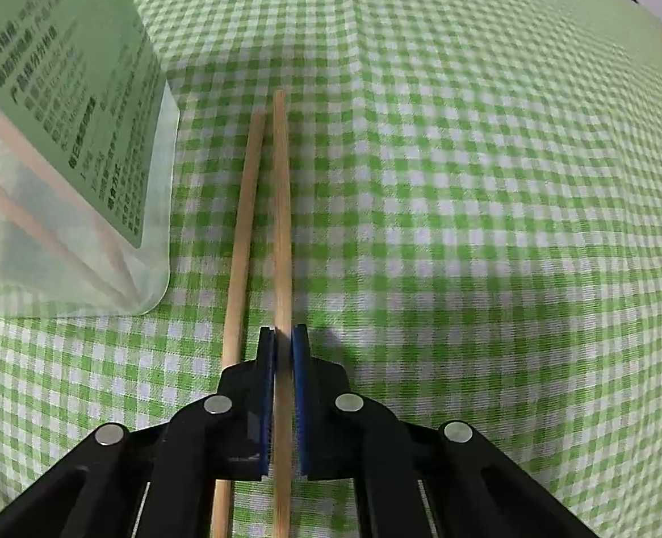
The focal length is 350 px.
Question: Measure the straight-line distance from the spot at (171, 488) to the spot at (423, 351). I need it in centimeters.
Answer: Just about 11.2 centimeters.

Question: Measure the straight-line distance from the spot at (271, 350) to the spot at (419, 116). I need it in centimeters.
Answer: Just about 14.1 centimeters.

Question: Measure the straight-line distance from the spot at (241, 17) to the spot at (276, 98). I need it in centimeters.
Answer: Just about 9.3 centimeters.

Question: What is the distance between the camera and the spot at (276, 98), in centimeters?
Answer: The depth is 17.2 centimeters.

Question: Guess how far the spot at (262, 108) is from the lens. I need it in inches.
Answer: That's 6.7 inches.

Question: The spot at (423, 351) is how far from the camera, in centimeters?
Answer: Depth: 14.0 centimeters.

